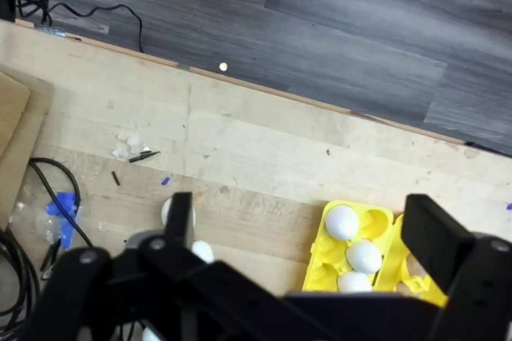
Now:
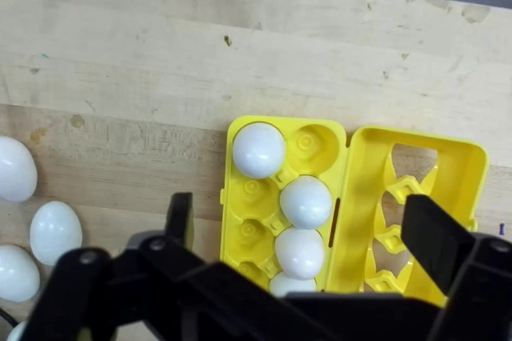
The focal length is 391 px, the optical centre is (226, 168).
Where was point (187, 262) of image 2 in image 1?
on the gripper
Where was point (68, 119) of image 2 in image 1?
[218, 188]
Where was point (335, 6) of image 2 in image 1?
[394, 140]
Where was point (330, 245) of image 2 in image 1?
[373, 285]
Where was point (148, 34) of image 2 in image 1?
[282, 143]
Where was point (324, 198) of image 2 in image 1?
[375, 254]
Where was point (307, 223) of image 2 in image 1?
[364, 269]
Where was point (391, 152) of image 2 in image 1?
hidden
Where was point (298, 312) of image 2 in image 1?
on the gripper
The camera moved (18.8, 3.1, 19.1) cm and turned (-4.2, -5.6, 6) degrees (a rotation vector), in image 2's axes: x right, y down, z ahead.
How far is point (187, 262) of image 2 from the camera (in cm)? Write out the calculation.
Match in image 1: it moves with the camera, so can't triangulate
Depth: about 10.6 cm
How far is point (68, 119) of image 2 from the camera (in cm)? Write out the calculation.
Match in image 1: (218, 188)
Lens distortion: small
Corrected for the turn = (218, 188) rotated by (4.2, 5.6, -6) degrees = (257, 158)
Shift in x = 257 - 68 = 189 px
Pixels from centre = 257 - 226 = 31 px
Depth = (focal length * move right - pixels from centre * move ahead) / shift = (391 * 18.8 - 31 * 19.1) / 189 = (7350.8 - 592.1) / 189 = 6758.7 / 189 = 35.8 cm
